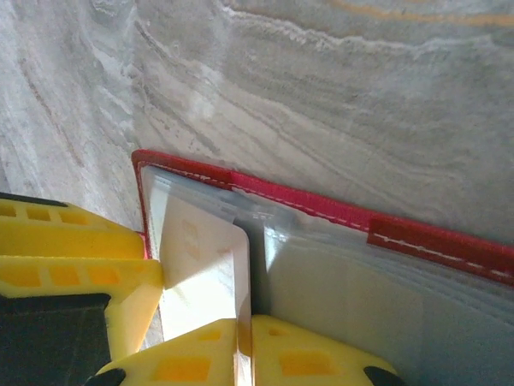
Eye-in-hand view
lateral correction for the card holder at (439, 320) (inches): 1.3 to the right
